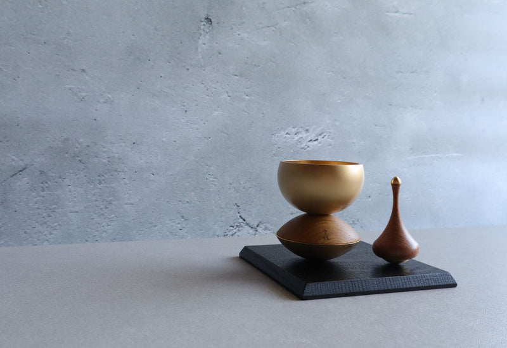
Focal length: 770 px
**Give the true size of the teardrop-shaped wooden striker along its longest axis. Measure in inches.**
2.3 inches

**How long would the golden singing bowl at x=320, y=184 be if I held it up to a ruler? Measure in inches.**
2.1 inches

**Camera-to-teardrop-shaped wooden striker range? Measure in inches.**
20.2 inches

